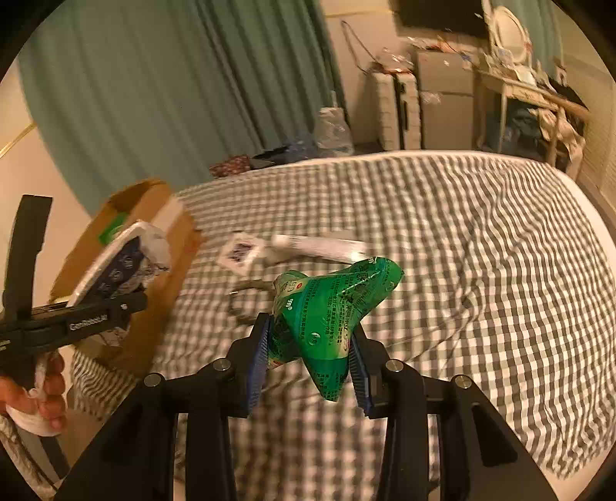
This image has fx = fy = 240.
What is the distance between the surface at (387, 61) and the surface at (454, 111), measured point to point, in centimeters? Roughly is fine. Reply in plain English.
In the real scene, the surface at (387, 61) and the surface at (454, 111) are separated by 55 cm, point to point.
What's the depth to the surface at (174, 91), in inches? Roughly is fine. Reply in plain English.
The distance between the lens and the surface at (174, 91) is 41 in.
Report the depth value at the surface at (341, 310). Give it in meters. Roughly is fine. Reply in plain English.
The surface at (341, 310) is at a depth of 0.11 m.
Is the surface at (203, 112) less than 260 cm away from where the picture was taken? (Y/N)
Y.
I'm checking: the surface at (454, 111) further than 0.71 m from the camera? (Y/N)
Y.
